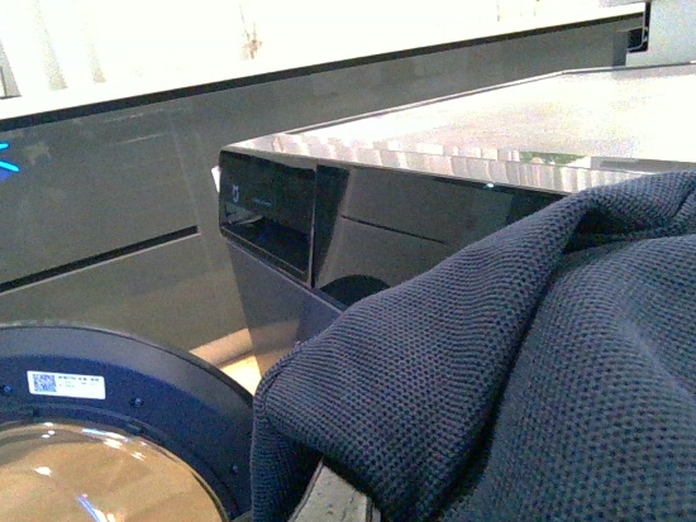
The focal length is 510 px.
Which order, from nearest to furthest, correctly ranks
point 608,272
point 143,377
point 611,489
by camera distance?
point 611,489 < point 608,272 < point 143,377

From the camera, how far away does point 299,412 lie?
76mm

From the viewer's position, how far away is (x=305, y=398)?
0.254ft

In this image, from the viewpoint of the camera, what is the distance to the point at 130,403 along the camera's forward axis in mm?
467

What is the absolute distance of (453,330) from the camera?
78 millimetres

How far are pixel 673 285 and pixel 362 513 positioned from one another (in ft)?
0.191

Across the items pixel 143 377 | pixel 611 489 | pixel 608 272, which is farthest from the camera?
pixel 143 377

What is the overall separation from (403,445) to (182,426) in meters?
0.463

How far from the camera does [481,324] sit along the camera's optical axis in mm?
77

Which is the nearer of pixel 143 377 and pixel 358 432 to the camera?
pixel 358 432

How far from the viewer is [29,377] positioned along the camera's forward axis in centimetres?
45.3

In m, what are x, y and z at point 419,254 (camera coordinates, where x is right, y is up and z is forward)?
(0.037, 0.003, 0.261)

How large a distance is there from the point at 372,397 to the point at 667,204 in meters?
0.065

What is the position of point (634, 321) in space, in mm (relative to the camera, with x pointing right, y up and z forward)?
(41, -9, 73)

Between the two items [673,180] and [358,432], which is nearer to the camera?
[358,432]

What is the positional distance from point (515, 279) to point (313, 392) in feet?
0.118

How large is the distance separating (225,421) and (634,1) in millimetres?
726

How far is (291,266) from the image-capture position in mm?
397

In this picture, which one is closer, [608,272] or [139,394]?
[608,272]

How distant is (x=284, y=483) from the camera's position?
8.5 centimetres

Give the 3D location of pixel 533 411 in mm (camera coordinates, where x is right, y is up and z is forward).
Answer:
(24, -20, 67)

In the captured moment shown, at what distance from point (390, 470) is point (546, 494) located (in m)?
0.020

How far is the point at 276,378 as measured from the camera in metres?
0.084
